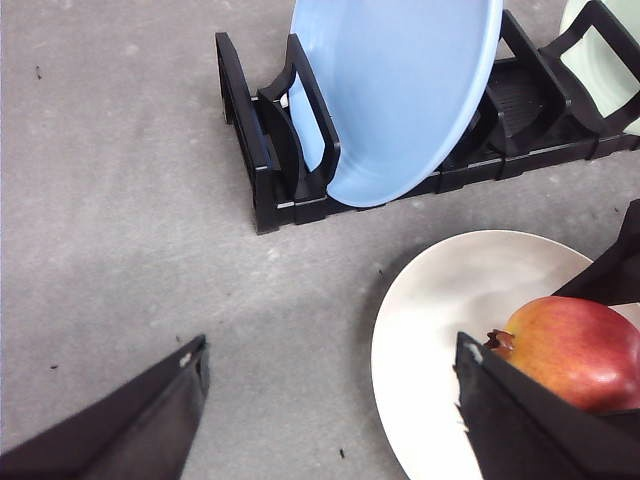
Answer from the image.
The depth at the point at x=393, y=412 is 276 mm.
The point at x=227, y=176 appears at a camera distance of 359 mm.
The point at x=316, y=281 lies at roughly 327 mm from the camera.
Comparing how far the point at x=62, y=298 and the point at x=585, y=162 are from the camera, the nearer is the point at x=62, y=298.
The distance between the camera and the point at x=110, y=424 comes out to 81 mm.
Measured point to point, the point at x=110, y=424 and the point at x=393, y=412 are 221 mm apart.
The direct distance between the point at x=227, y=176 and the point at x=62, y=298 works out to 142 mm.
